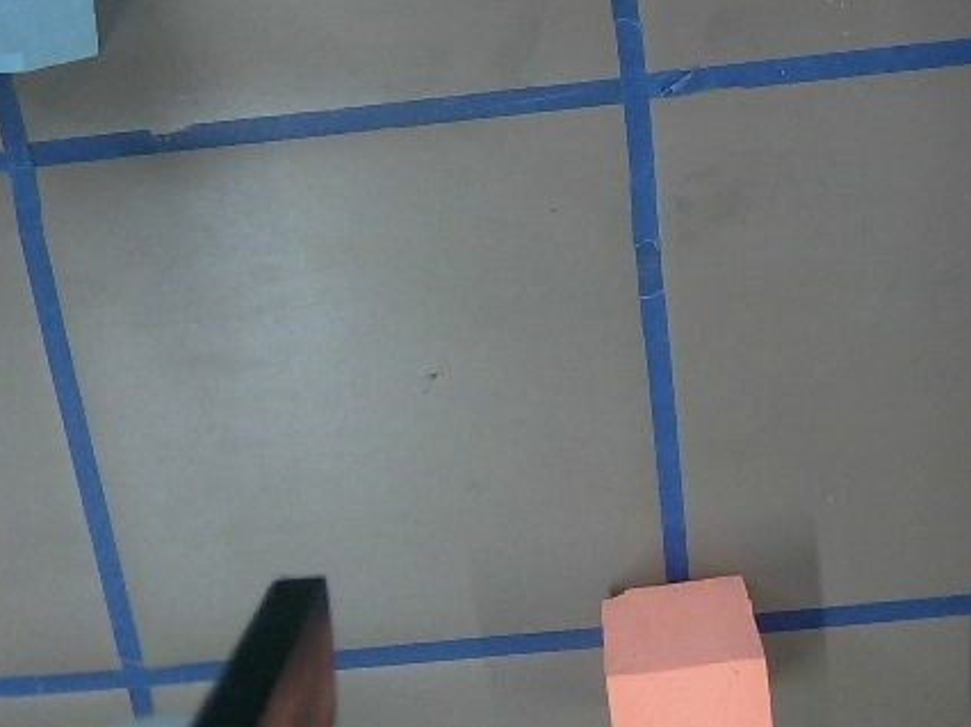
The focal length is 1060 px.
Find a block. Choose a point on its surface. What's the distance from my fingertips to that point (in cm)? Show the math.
Where the fingertips would meet: pixel (645, 595), depth ≈ 16.0 cm
Block: pixel (682, 646), depth ≈ 41.1 cm
Forward = object depth - fingertip depth = 41.1 - 16.0 = 25.1 cm
Right of the fingertips ≈ 3.3 cm
Down from the fingertips ≈ 11.0 cm
Total distance = √(forward² + right² + down²) = √(25.1² + 3.3² + 11.0²) = 27.6 cm
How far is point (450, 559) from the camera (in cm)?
45.7
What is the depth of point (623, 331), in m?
0.431
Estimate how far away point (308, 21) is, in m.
0.403
